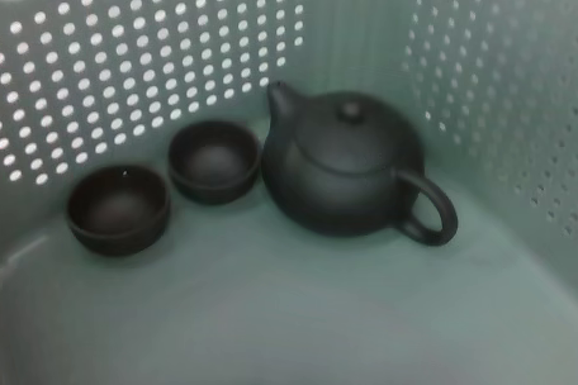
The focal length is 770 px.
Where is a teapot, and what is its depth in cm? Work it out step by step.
Pixel: (346, 166)
Edges: (263, 155), (424, 169)
Size in pixels = sqrt((424 - 263)^2 + (169 - 155)^2) = 162 px
Physical size ≈ 8.3 cm
Depth = focal length * physical size / size in pixels = 770 * 8.3 / 162 = 39.5 cm
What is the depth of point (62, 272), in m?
0.37
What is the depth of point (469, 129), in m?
0.40
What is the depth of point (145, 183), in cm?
38.9
